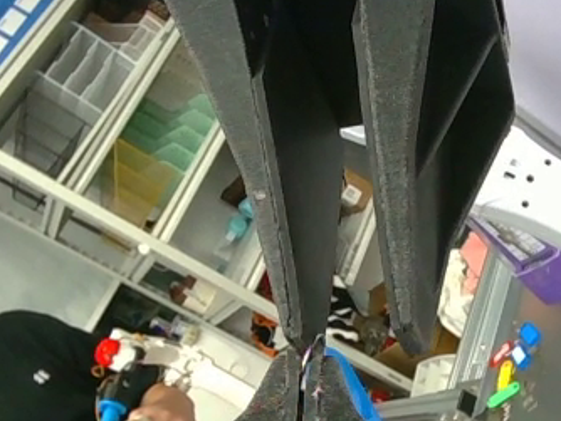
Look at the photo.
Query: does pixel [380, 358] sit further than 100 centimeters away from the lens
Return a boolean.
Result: True
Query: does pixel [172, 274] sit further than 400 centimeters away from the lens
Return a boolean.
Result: False
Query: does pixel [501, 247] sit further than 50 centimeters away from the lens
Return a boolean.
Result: True
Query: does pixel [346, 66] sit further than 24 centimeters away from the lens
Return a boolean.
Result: False
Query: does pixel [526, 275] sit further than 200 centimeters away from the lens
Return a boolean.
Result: False
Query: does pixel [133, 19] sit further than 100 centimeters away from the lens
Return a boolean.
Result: True
